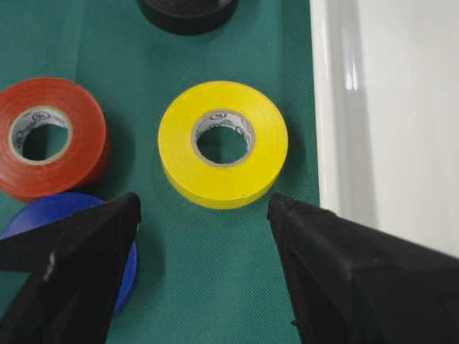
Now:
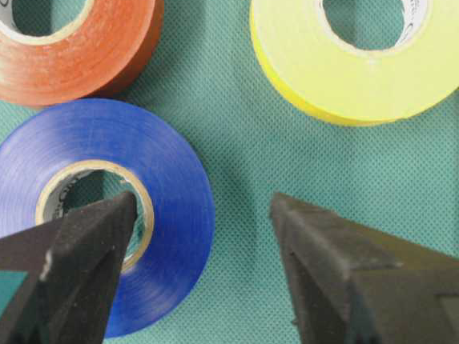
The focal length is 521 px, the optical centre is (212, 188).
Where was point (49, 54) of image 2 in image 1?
[43, 169]
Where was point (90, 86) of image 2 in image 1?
[67, 184]
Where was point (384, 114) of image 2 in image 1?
[232, 196]
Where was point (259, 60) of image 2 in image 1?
[165, 173]
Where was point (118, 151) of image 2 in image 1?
hidden
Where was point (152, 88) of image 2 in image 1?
[103, 191]
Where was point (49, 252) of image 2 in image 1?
on the gripper
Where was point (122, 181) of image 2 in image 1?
hidden
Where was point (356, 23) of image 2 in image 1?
[220, 153]
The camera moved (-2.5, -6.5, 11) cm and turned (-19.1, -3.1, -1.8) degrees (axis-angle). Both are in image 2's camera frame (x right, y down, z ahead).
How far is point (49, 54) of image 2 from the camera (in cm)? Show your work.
In image 1: (43, 169)
Lens distortion: small
Without the rotation = (43, 169) rotated by (19.1, 3.1, 1.8) degrees = (66, -17)
Disparity in y = -17 - 54 = -71 px
Pixels from centre = -17 - 188 = -205 px
Depth = (focal length * move down - pixels from centre * move ahead) / disparity = (521 * (-6.5) - (-205) * 11) / (-71) = (-3386.5 - (-2255)) / (-71) = -1131.5 / (-71) = 15.9 cm
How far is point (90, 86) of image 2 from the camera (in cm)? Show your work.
In image 1: (67, 184)
Lens distortion: small
Without the rotation = (67, 184) rotated by (19.1, 3.1, 1.8) degrees = (92, 0)
Disparity in y = 0 - 86 = -86 px
Pixels from centre = 0 - 188 = -188 px
Depth = (focal length * move down - pixels from centre * move ahead) / disparity = (521 * (-6.5) - (-188) * 11) / (-86) = (-3386.5 - (-2068)) / (-86) = -1318.5 / (-86) = 15.3 cm
